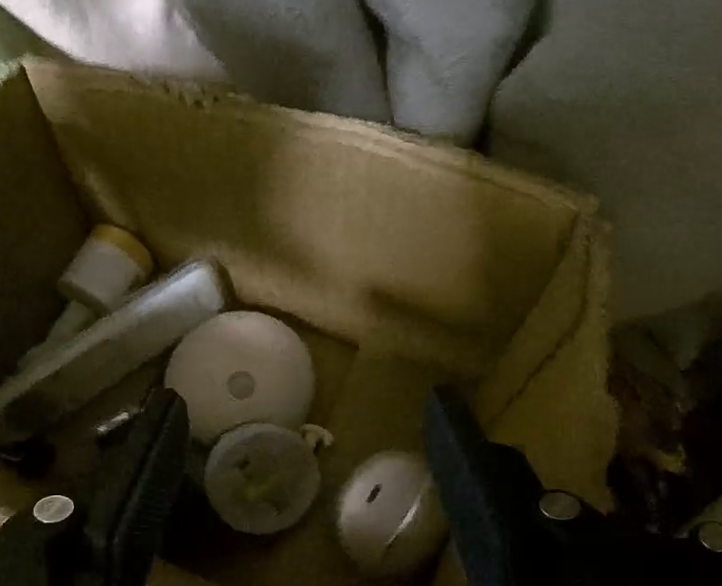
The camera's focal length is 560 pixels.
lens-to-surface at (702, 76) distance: 10.6cm.
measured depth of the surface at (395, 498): 21.9cm.
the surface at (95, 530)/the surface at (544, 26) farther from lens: The surface at (544, 26).
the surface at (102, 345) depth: 23.7cm.
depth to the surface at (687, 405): 26.6cm.
